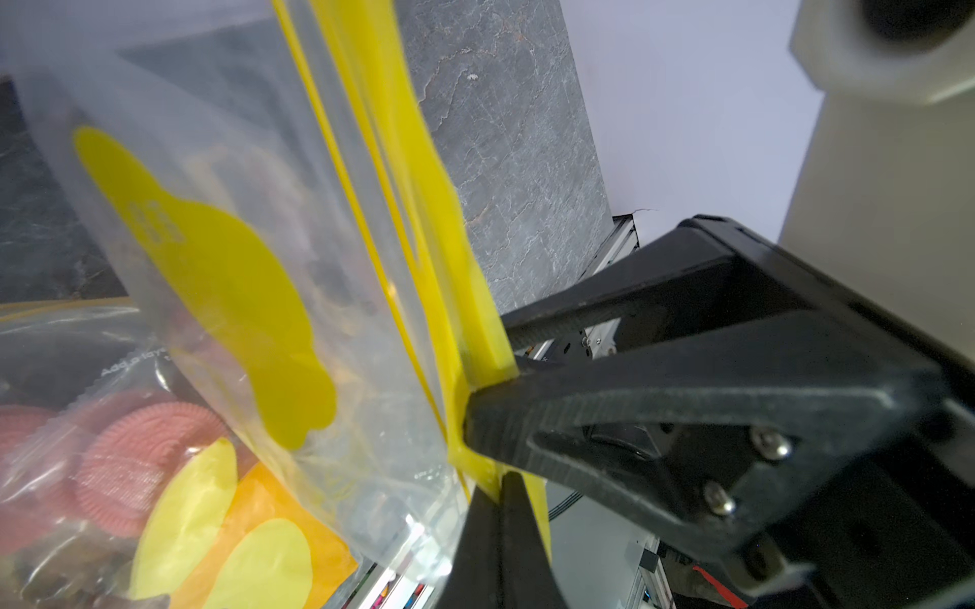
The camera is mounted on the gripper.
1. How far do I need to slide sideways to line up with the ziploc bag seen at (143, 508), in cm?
Left 12.8 centimeters.
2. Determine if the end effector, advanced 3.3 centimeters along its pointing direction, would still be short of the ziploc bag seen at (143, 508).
No.
